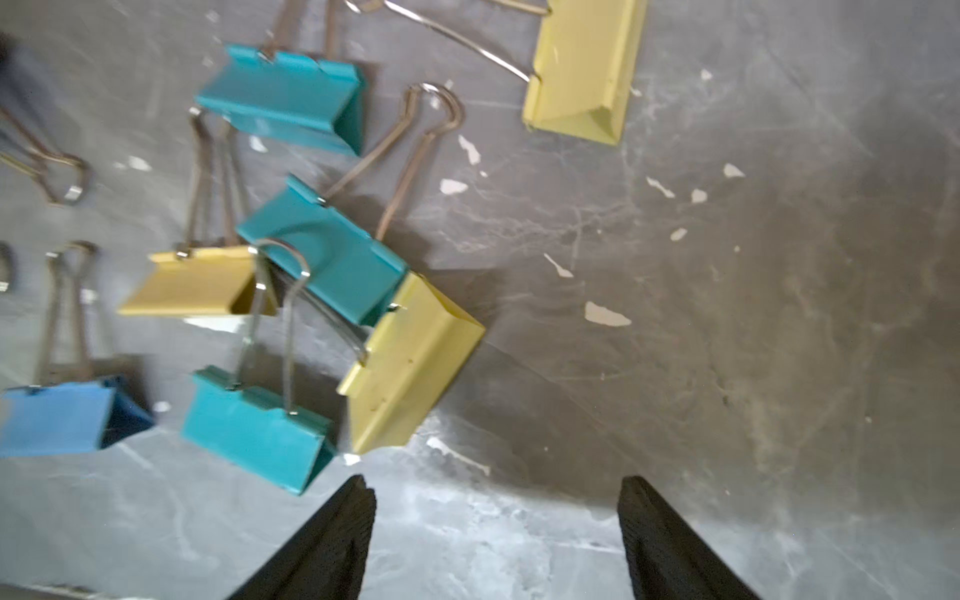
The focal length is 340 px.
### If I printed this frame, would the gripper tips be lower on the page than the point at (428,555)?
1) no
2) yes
1)

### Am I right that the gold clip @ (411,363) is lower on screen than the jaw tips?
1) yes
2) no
2)

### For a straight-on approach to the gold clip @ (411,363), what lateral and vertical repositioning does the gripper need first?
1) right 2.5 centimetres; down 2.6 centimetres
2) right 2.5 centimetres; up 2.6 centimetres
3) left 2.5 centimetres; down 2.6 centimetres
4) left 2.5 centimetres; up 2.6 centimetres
4)

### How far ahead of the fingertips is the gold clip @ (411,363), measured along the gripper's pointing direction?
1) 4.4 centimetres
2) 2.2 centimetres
2)

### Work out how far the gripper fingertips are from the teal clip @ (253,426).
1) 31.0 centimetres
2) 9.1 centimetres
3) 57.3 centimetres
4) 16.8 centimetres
2)

